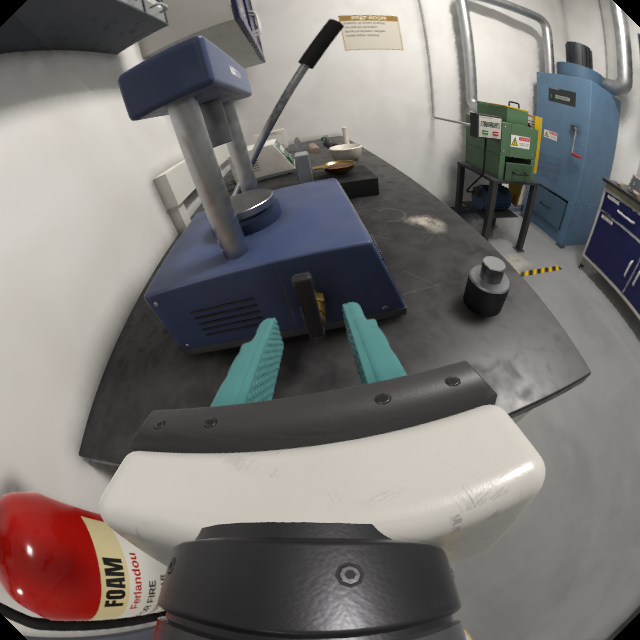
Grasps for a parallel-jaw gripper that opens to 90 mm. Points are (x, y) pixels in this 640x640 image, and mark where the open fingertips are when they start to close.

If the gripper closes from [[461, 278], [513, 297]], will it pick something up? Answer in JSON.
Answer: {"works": true}

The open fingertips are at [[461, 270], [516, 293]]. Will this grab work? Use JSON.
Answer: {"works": true}

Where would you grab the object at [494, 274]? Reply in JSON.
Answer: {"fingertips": [[461, 273], [515, 294]]}

